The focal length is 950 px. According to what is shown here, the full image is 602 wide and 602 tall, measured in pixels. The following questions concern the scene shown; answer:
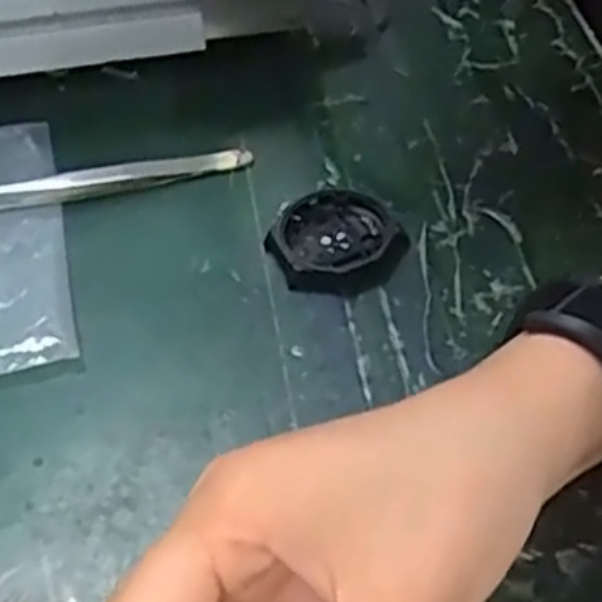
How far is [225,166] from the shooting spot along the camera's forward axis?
0.436m

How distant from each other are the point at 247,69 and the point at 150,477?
23.2 cm

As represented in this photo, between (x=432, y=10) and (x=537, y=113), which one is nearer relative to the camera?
(x=537, y=113)

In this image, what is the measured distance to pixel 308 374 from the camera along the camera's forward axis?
1.195ft

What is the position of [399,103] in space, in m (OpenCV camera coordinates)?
(0.048, -0.096, 0.457)

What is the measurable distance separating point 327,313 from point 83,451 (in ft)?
0.349

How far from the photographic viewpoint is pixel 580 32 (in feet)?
1.598

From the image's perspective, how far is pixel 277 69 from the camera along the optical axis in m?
0.482

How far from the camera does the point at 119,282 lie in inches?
15.53

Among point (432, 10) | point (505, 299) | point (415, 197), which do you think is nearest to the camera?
point (505, 299)

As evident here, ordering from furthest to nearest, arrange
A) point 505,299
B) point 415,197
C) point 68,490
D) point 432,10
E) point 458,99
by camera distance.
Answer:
point 432,10
point 458,99
point 415,197
point 505,299
point 68,490

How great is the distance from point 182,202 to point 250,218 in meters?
0.034

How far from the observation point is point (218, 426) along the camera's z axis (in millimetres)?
352

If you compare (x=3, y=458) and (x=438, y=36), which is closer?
(x=3, y=458)

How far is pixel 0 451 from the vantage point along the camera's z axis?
34.9cm

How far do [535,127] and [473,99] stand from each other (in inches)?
1.39

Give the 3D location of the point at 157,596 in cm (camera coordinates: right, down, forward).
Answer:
(-3.1, 6.4, 21.0)

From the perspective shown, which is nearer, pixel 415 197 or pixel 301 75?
pixel 415 197

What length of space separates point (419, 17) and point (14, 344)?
0.280 meters

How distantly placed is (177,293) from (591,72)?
0.236 meters

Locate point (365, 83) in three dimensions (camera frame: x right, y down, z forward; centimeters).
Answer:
(3.2, -10.9, 46.8)

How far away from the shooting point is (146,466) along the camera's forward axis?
342 mm

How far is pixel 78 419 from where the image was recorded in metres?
0.358
